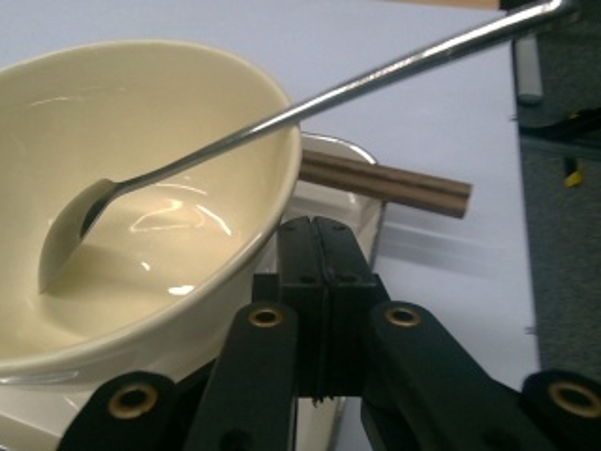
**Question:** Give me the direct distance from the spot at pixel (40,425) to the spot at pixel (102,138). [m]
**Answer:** ~0.109 m

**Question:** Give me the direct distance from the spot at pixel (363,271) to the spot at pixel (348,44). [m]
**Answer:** ~0.236 m

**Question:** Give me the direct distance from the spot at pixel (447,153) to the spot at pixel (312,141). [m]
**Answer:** ~0.072 m

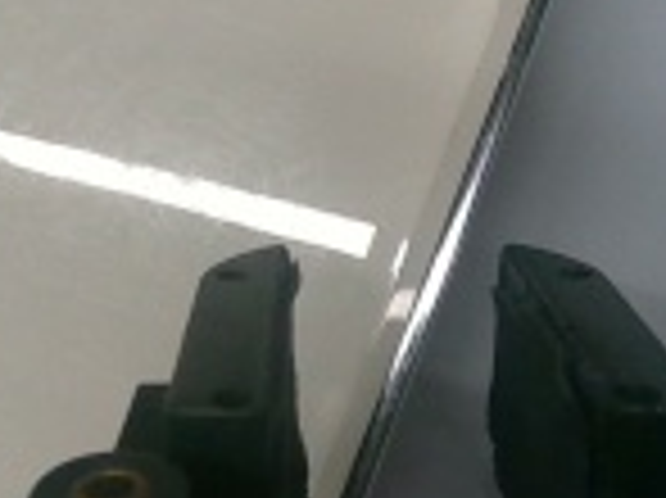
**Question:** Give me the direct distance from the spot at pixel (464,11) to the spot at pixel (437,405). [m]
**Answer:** ~0.060 m

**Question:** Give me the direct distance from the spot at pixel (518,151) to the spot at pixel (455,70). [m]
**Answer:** ~0.016 m

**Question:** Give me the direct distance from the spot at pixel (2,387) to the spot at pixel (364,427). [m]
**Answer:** ~0.052 m

